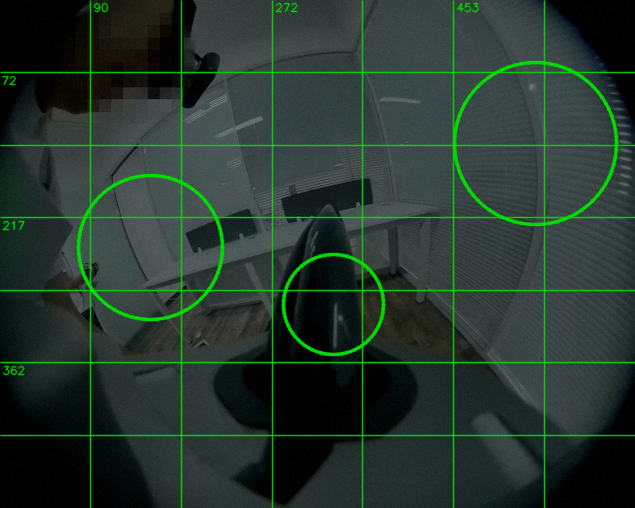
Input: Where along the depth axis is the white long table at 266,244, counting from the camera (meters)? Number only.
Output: 0.866
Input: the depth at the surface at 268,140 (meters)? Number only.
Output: 1.051
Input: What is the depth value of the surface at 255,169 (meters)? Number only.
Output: 1.132
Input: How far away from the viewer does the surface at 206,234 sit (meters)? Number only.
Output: 1.271
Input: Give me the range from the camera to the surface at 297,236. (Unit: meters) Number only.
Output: 0.852
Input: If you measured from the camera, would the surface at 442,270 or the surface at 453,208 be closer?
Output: surface at 453,208
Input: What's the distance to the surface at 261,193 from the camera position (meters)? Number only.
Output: 1.212
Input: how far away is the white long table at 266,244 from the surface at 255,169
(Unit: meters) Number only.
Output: 0.769
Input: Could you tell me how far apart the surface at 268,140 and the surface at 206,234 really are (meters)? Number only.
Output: 1.054
